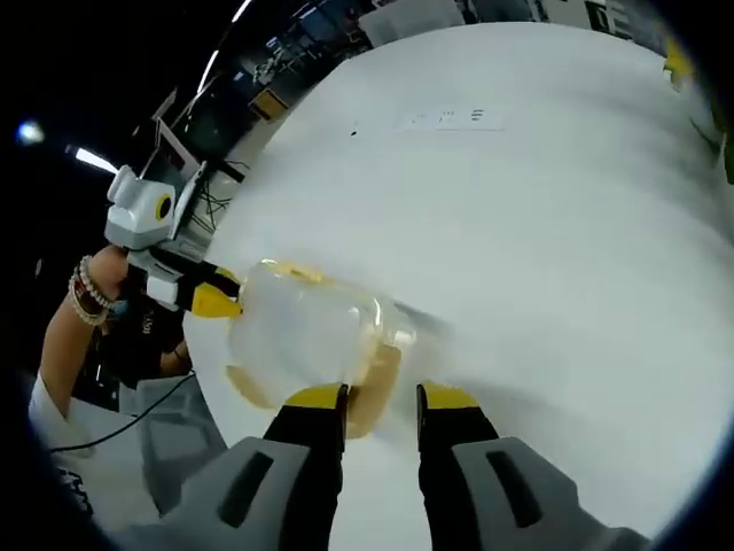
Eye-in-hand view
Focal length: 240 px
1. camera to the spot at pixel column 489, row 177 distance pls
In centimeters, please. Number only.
20.4
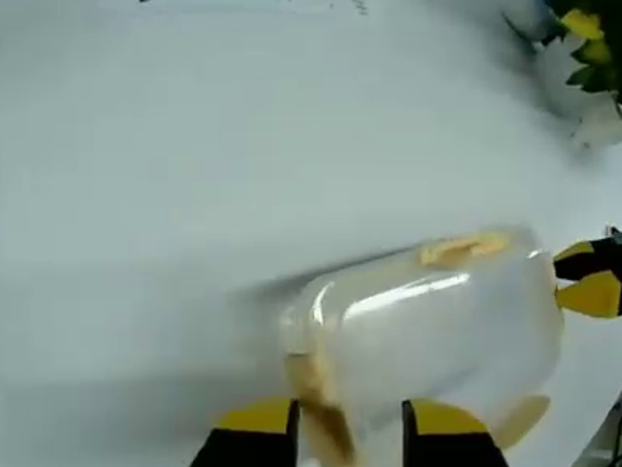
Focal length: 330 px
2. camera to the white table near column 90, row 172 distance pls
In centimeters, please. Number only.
16.6
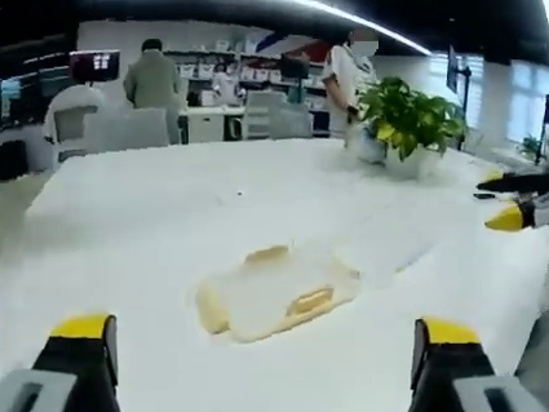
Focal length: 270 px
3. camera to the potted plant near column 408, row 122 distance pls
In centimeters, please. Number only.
73.2
